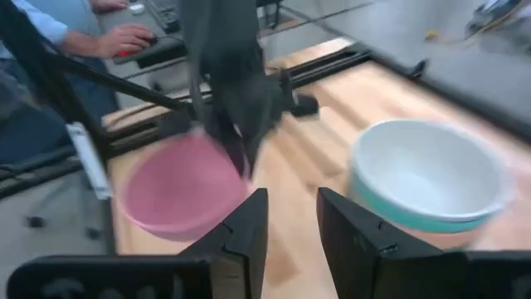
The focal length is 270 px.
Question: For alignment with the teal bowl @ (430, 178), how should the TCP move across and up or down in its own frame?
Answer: 19.4cm to the right, 9.3cm down

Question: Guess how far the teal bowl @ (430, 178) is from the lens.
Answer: around 33.3cm

